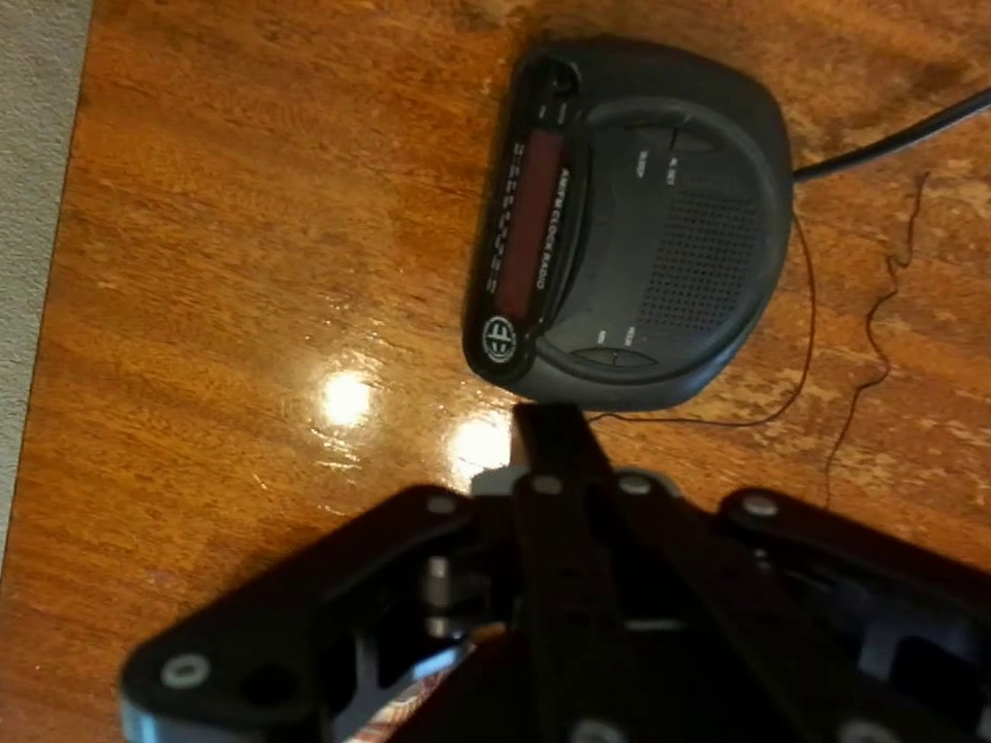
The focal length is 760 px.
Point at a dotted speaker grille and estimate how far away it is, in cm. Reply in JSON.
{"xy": [709, 240], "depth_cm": 26.8}
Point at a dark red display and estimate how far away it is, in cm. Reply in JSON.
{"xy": [530, 213], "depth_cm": 28.6}
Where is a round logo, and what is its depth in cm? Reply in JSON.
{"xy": [498, 331], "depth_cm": 30.5}
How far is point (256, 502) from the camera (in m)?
0.372
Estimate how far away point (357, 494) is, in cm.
36.8
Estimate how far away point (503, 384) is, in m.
0.307
